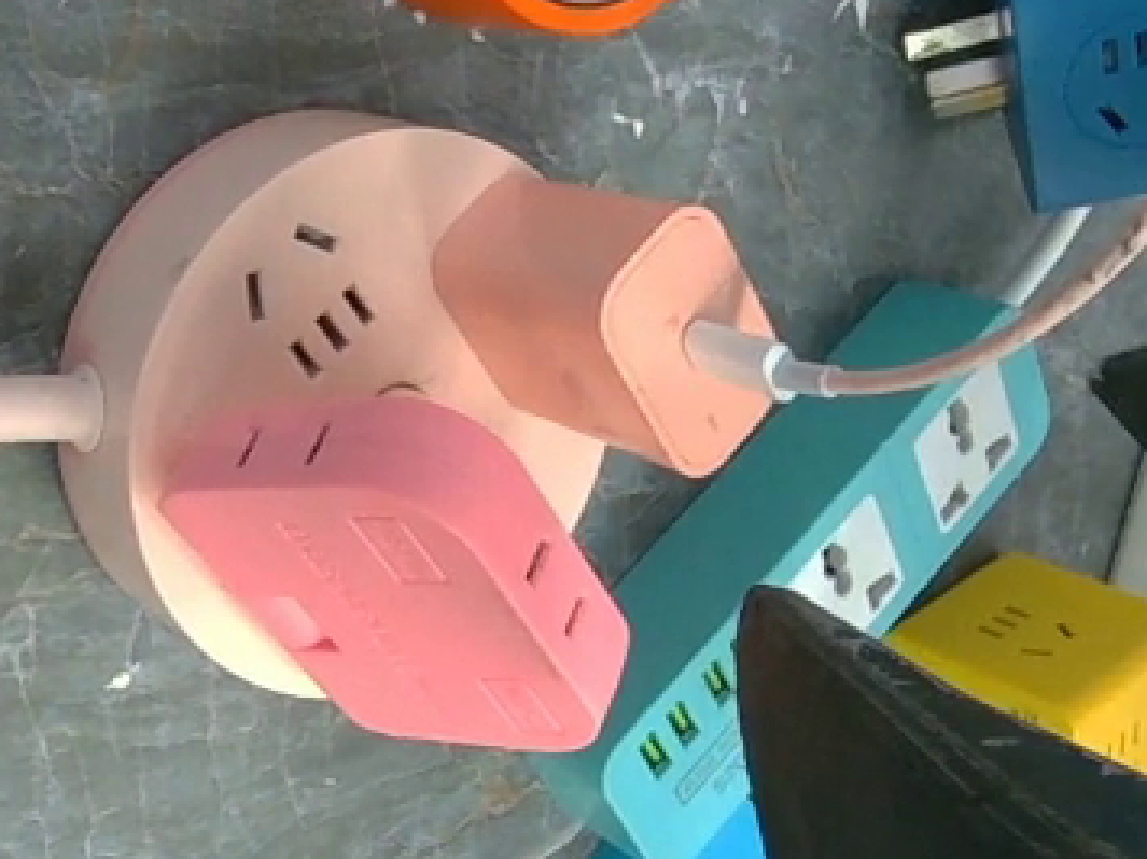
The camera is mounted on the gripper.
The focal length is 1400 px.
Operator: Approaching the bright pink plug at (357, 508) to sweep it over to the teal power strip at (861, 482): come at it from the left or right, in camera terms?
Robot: Left
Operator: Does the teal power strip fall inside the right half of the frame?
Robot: Yes
